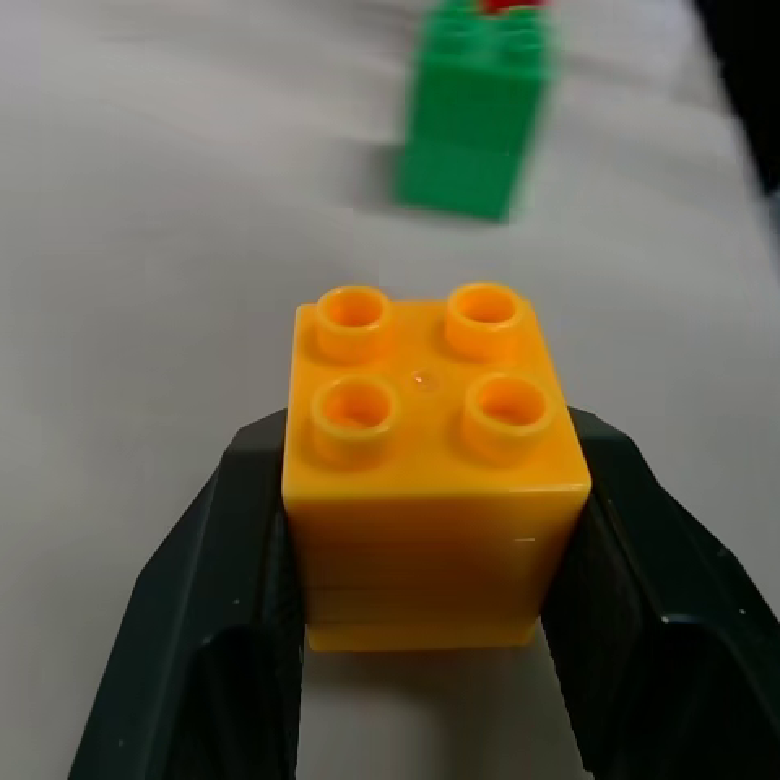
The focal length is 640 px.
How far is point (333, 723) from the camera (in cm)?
7.5
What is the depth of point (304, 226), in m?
0.147
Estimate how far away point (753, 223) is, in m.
0.169
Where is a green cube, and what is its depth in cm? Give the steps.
Position in the image: (475, 114)
Opposite edges: (410, 88), (539, 117)
Span in the image = √((539 - 410)² + (117 - 88)²) = 132 px
Real span ≈ 2.8 cm
Depth = focal length × real span / span in the image = 640 × 2.8 / 132 = 13.6 cm
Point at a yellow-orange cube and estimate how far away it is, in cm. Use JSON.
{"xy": [433, 465], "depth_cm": 6.7}
